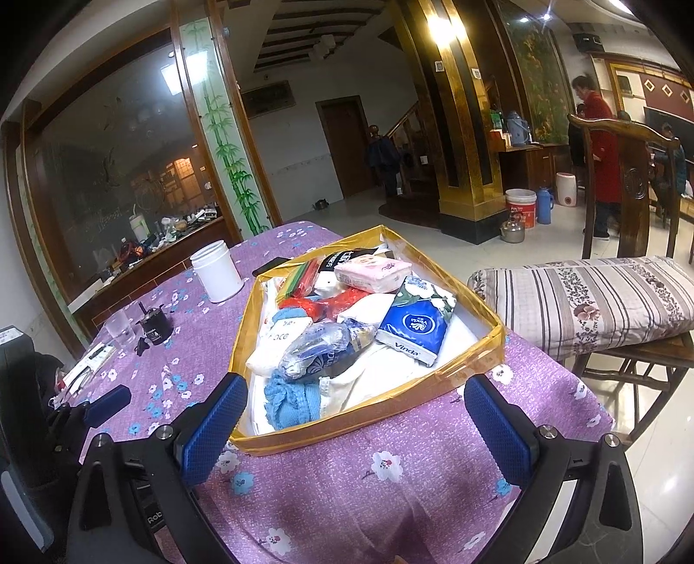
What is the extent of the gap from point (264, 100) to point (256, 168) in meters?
3.744

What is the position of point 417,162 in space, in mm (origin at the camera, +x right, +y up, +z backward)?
(851, 1824, -3175)

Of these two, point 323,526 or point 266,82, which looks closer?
point 323,526

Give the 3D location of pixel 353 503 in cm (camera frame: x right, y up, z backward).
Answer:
(0.0, -13.3, -13.7)

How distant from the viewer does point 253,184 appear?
140.6 cm

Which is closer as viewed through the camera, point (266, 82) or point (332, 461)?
point (332, 461)

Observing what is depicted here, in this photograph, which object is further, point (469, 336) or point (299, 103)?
point (299, 103)

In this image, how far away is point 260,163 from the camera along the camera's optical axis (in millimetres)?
1258

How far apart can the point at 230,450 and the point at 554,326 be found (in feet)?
1.807

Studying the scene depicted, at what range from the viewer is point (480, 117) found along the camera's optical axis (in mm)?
1602

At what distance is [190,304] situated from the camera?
0.546 meters

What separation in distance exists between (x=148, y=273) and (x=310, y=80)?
4651mm

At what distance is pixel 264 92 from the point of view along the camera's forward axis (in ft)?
11.354

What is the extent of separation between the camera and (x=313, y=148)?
4299 mm

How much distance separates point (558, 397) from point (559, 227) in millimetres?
2667

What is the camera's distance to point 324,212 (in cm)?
435.0

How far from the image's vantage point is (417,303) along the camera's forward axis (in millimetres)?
226
